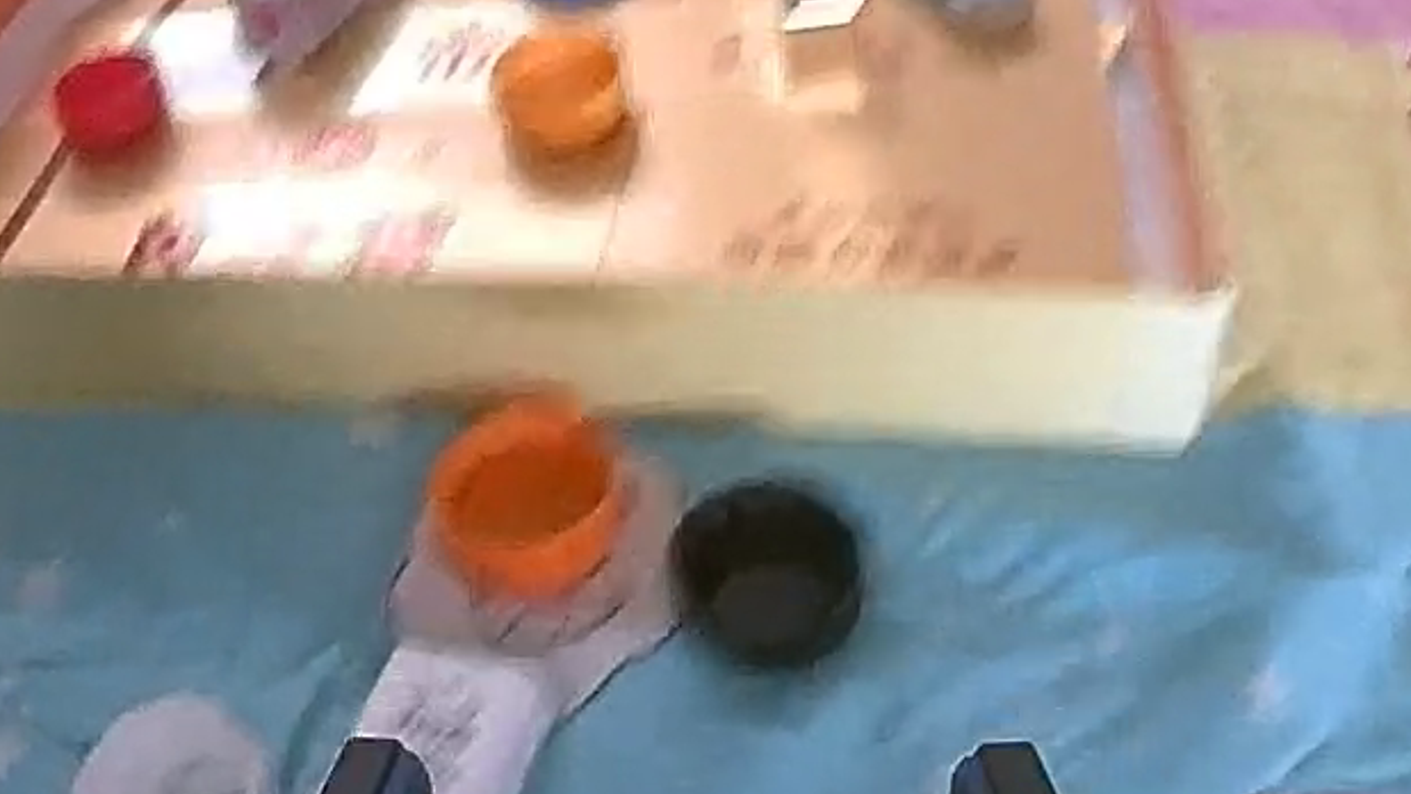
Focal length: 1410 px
### Two claims: the white round lid is to the left of the orange cap near [525, 498], or the white round lid is to the right of the orange cap near [525, 498], from the camera's view. Which direction appears in the true claim: left or right?
Left.

### In a Cartesian frame with y pointing up over the image, would subtracting the y of the white round lid from the y of the orange cap near [525, 498] give a negative or positive number?
Positive.

### Taking x to grow rightward, would the offset dx = x_object - x_centre for the white round lid be negative or positive?
Negative.

